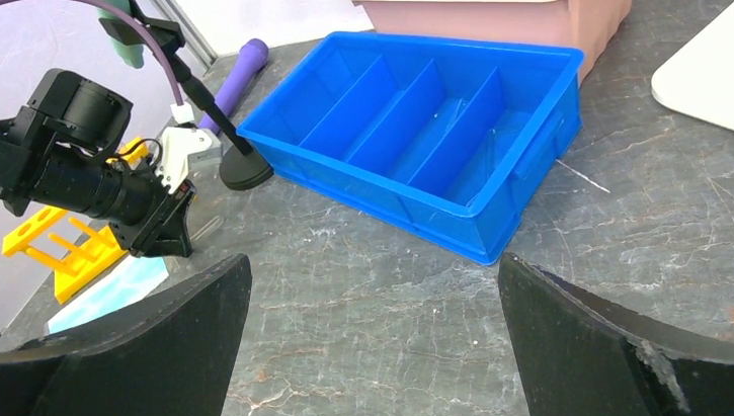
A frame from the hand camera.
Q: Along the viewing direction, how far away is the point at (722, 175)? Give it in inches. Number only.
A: 13.8
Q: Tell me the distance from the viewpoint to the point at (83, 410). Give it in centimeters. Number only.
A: 6.6
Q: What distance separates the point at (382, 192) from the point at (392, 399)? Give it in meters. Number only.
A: 0.178
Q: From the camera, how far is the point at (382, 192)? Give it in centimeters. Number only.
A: 40.6
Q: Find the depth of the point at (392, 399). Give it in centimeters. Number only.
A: 35.1
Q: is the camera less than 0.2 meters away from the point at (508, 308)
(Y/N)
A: Y.
